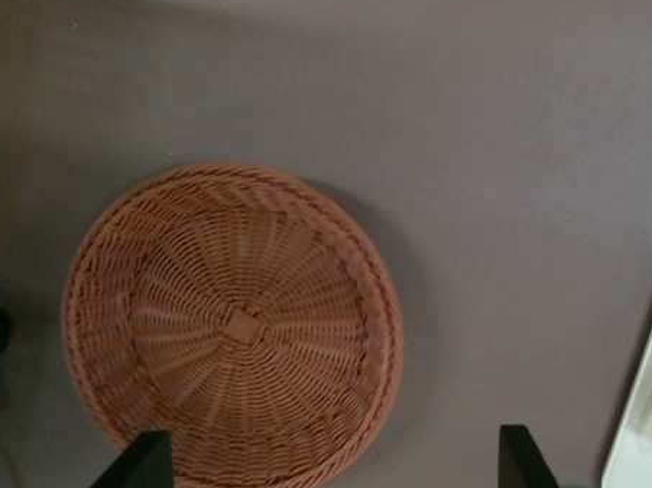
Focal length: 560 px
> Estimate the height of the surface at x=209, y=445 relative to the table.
Its height is 2.1 cm.
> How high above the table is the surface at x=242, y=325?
Its height is 1.6 cm.
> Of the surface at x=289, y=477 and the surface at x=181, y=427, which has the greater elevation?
It's the surface at x=289, y=477.
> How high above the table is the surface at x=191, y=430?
It's 1.6 cm up.
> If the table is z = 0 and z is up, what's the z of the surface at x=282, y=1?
It's 0.0 cm up.
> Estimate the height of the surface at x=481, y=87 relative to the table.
Its height is 0.0 cm.
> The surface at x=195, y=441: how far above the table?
Its height is 2.2 cm.
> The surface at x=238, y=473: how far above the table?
Its height is 3.8 cm.
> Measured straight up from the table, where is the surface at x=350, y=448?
Its height is 5.4 cm.
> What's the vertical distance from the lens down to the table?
The camera is at 49.6 cm.
